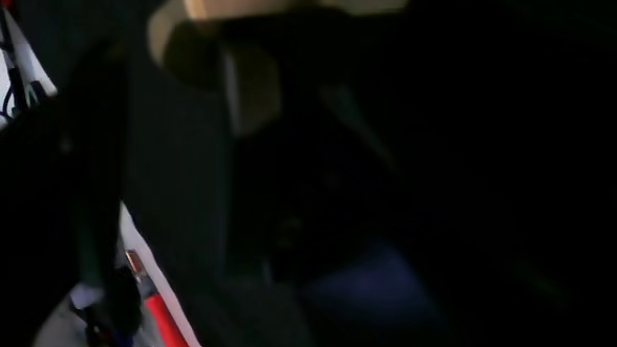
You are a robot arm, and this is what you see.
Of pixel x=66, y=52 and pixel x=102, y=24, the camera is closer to pixel x=102, y=24.
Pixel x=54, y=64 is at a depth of 0.502 meters.
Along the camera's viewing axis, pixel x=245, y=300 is 0.311 meters out.
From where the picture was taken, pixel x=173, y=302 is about 0.461 meters away.
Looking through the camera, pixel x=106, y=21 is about 0.327 meters away.
